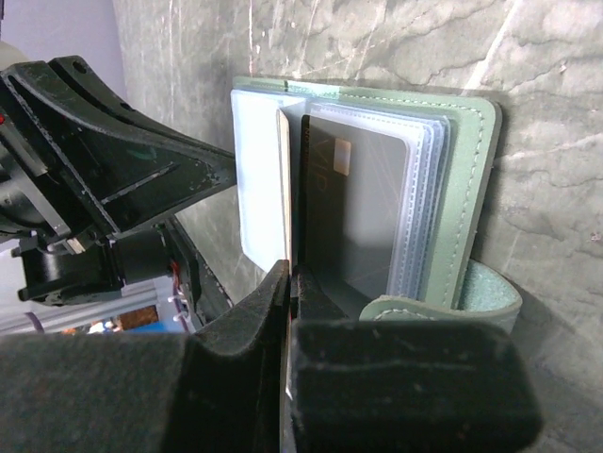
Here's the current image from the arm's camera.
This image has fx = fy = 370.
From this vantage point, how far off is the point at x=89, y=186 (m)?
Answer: Roughly 0.206 m.
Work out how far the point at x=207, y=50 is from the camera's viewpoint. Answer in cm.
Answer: 24.6 cm from the camera.
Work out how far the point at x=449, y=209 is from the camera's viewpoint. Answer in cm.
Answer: The point at x=449, y=209 sits about 9.7 cm away.
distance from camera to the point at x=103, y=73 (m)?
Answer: Its depth is about 0.597 m.
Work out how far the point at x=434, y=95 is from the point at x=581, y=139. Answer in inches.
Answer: Roughly 1.5 in in a straight line.
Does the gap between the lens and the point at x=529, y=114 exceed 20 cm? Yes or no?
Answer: No.
